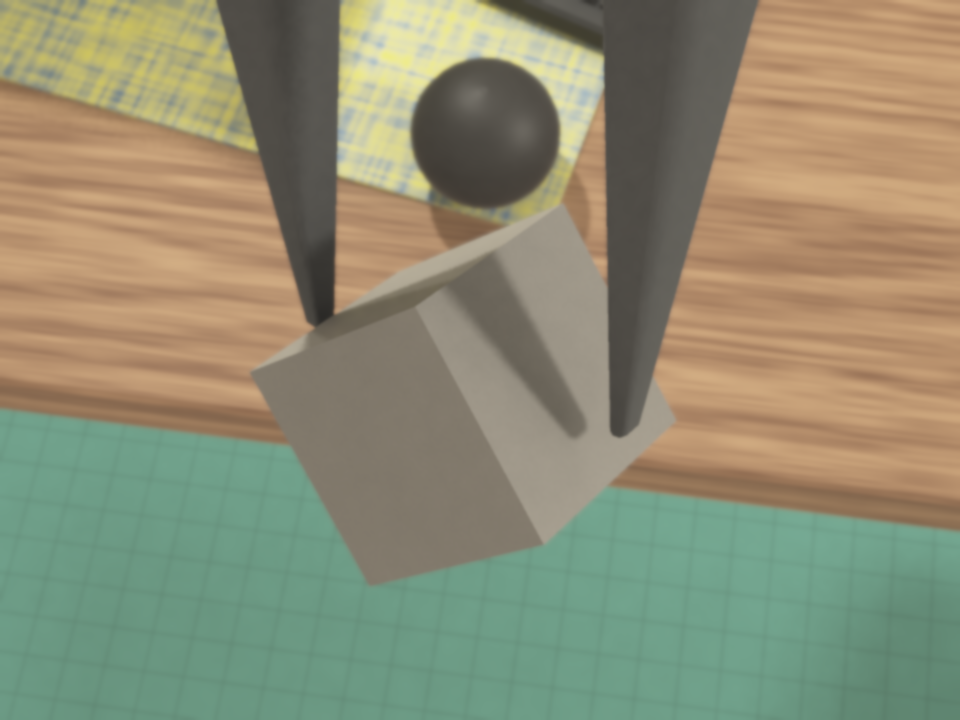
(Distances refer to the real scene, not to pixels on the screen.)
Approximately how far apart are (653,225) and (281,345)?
0.39 m

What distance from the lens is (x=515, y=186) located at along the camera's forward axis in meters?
0.67

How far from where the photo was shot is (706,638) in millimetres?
1412

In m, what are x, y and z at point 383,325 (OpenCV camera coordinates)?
(-0.018, -0.006, 0.336)

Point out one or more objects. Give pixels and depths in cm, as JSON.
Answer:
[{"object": "cube", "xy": [461, 402], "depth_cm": 33.3}]

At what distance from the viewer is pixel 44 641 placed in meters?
1.43

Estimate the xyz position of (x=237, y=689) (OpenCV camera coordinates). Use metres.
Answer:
(-0.186, 0.253, 1.404)

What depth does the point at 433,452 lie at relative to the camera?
0.34 meters

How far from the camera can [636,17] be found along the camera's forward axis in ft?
0.94

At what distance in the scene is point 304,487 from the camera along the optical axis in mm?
1475

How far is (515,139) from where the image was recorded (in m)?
0.66

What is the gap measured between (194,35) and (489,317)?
1.433ft

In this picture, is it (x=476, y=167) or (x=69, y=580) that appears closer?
(x=476, y=167)

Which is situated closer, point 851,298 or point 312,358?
point 312,358

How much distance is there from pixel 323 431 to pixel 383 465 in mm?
15

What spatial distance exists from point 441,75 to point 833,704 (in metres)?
0.85

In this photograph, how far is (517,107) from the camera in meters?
0.66

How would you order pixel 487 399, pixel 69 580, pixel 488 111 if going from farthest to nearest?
1. pixel 69 580
2. pixel 488 111
3. pixel 487 399
